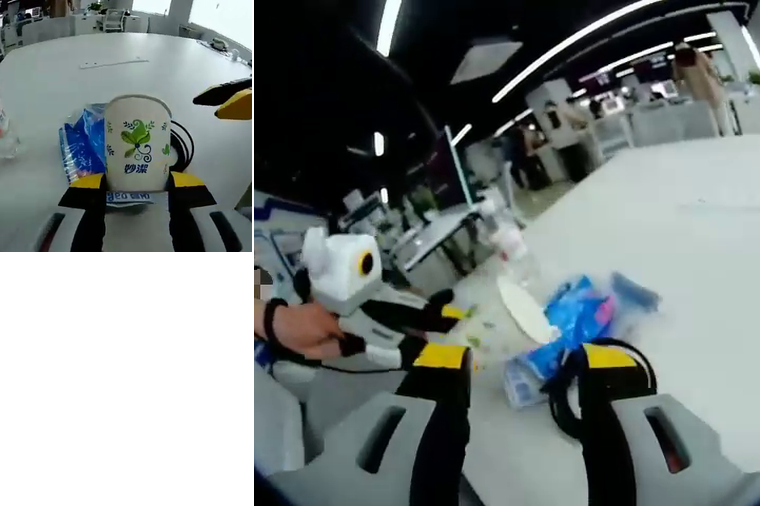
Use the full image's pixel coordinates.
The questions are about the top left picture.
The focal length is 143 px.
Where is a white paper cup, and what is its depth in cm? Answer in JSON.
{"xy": [137, 143], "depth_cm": 9.5}
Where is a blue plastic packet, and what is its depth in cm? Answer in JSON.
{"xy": [81, 147], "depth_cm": 21.0}
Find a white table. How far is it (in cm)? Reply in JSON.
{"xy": [120, 52], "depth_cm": 62.6}
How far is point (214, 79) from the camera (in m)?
0.565
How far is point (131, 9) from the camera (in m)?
3.662
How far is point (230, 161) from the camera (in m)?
0.250
